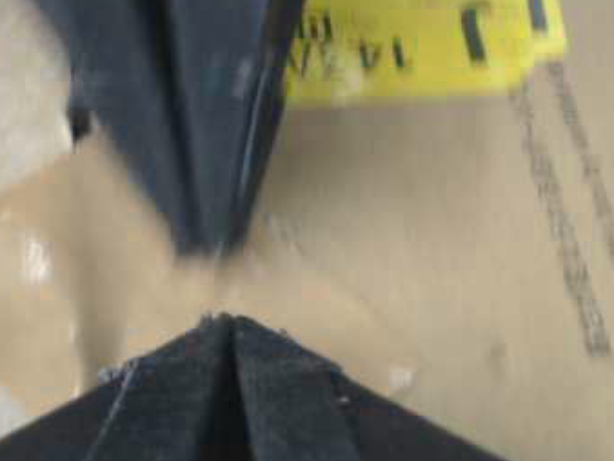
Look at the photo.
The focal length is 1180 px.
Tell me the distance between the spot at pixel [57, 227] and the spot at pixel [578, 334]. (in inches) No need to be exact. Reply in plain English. A straight line from the spot at pixel [57, 227] to the spot at pixel [578, 334] would be 3 in long.
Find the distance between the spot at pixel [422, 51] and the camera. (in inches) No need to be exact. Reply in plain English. The z-distance from the camera to the spot at pixel [422, 51] is 8 in.
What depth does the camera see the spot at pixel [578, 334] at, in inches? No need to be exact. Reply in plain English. In camera coordinates, the spot at pixel [578, 334] has a depth of 7 in.
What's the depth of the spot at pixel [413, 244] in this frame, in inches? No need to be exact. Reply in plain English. The distance between the lens and the spot at pixel [413, 244] is 7 in.
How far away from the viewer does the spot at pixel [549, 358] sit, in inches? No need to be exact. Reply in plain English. The z-distance from the camera to the spot at pixel [549, 358] is 7 in.
